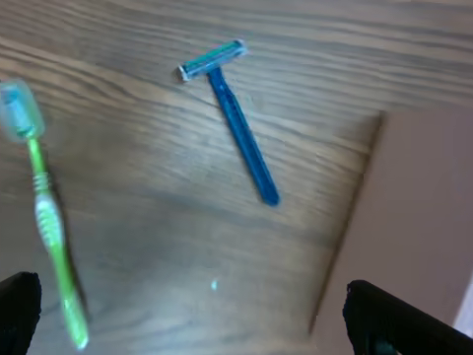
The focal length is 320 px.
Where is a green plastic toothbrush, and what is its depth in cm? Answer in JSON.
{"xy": [11, 94], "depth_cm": 18.5}
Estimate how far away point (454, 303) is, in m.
0.151
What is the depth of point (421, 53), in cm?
23.1
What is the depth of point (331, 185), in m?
0.239
